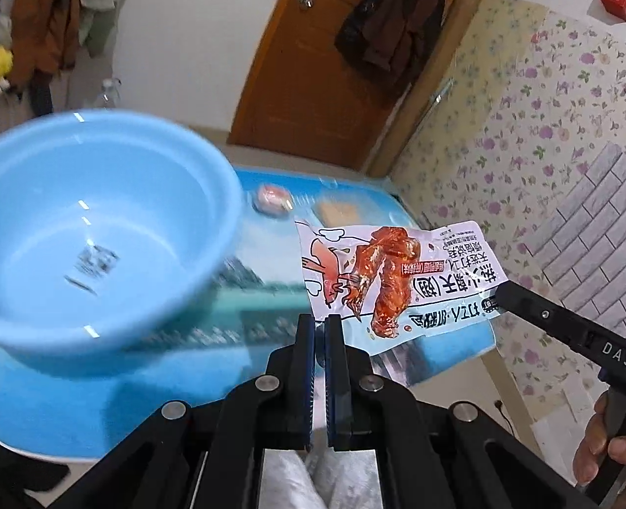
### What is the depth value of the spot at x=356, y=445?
Approx. 6.8 cm.

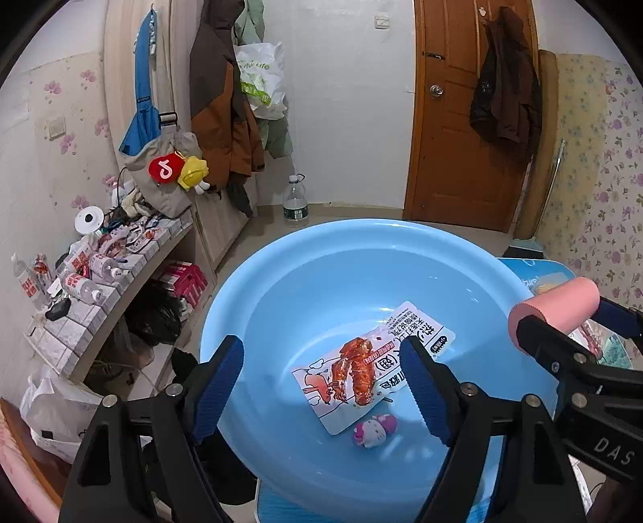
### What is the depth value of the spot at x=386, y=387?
Approx. 18.4 cm.

